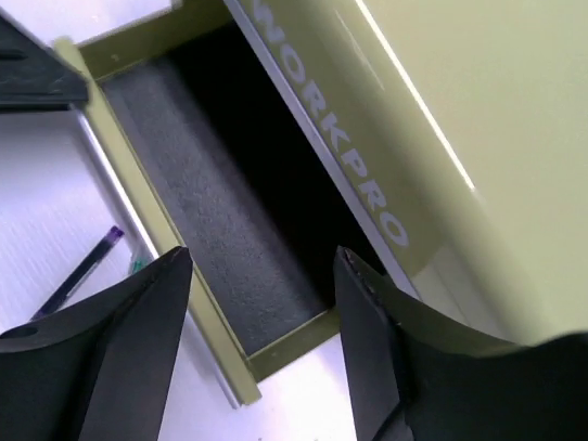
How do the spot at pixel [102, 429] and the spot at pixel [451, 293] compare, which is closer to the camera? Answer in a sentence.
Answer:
Out of the spot at pixel [102, 429] and the spot at pixel [451, 293], closest to the camera is the spot at pixel [102, 429].
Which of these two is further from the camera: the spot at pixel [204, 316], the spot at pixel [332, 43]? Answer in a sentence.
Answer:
Comparing the spot at pixel [332, 43] and the spot at pixel [204, 316], the more distant object is the spot at pixel [204, 316].
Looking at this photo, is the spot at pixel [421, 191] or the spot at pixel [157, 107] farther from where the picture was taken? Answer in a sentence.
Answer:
Between the spot at pixel [157, 107] and the spot at pixel [421, 191], the one that lies farther from the camera is the spot at pixel [157, 107].
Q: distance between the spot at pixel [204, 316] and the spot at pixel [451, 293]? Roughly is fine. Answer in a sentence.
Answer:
The real-world distance between the spot at pixel [204, 316] and the spot at pixel [451, 293] is approximately 14 centimeters.
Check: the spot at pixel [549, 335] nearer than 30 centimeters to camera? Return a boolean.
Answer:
true
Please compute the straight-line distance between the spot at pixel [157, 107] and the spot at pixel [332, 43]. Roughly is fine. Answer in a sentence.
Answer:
The distance of the spot at pixel [157, 107] from the spot at pixel [332, 43] is about 19 centimeters.
